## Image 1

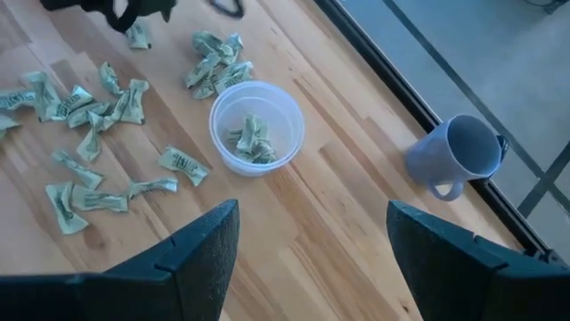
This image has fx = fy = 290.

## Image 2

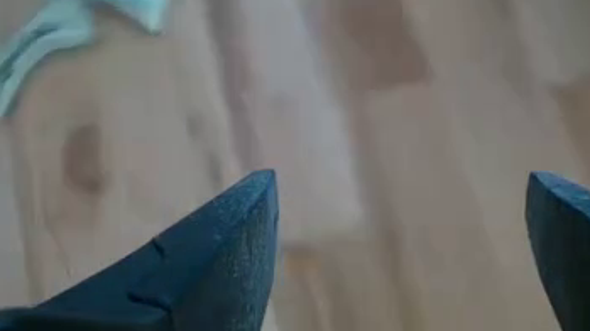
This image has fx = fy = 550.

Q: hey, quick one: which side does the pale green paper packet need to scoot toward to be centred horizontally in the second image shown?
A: right
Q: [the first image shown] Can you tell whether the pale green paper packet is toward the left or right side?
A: left
